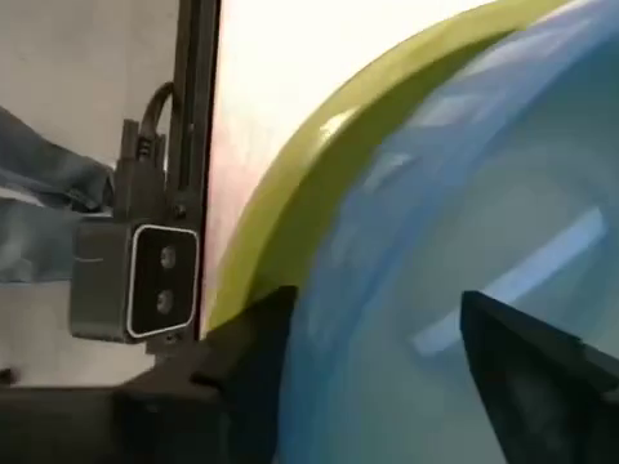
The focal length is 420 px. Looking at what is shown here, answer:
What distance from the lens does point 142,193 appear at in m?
0.165

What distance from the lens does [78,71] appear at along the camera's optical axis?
114.5cm

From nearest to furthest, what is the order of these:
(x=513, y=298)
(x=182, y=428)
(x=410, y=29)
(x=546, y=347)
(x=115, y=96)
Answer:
(x=182, y=428) < (x=546, y=347) < (x=513, y=298) < (x=410, y=29) < (x=115, y=96)

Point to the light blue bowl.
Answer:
(547,169)

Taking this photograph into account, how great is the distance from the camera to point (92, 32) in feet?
3.748

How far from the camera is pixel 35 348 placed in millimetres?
1193

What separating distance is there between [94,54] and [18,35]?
0.772 ft

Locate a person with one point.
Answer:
(5,169)

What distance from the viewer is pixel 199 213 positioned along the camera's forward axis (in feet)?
0.625

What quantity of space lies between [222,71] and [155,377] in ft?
0.554

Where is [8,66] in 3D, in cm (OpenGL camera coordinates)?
(-80.7, 44.6, -118.6)

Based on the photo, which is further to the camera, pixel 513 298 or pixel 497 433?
pixel 513 298

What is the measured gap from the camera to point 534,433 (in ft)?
0.231

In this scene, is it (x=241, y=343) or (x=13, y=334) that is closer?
(x=241, y=343)

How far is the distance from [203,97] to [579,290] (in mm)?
175

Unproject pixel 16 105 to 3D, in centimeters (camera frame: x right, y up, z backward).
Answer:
(-77.9, 33.9, -117.4)

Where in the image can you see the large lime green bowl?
[316, 182]

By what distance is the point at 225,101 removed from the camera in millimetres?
199

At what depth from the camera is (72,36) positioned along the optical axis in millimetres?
1153

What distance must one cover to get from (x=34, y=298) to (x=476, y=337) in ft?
4.535
